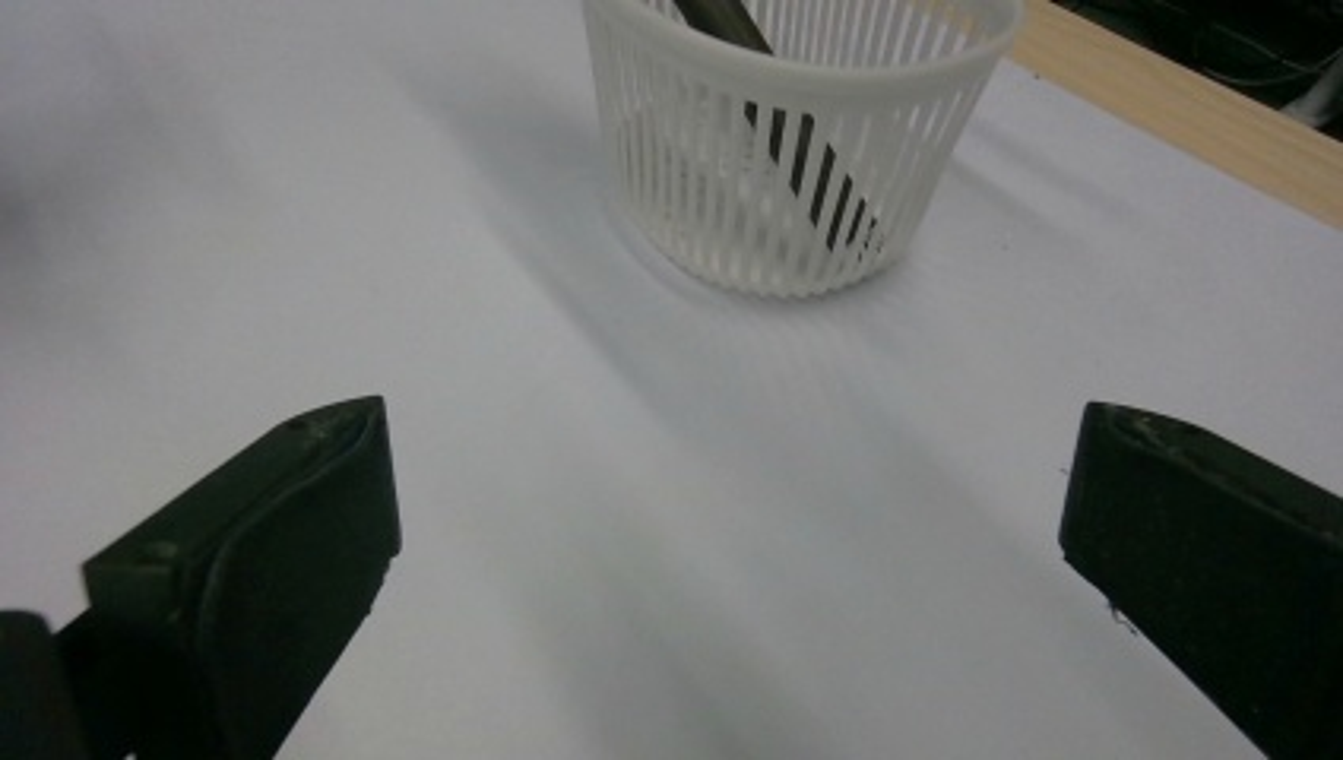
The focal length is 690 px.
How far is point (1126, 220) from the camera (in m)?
0.262
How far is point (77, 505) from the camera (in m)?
0.207
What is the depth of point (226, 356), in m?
0.237
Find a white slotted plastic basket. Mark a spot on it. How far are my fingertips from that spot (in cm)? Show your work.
Where the fingertips would meet: at (724, 419), depth ≈ 11.2 cm
White slotted plastic basket: at (777, 153), depth ≈ 19.0 cm
Ahead = object depth - fingertip depth = 19.0 - 11.2 = 7.8 cm
Right of the fingertips ≈ 2.1 cm
Down from the fingertips ≈ -6.9 cm
Straight-line distance = √(ahead² + right² + down²) = √(7.8² + 2.1² + (-6.9)²) = 10.6 cm
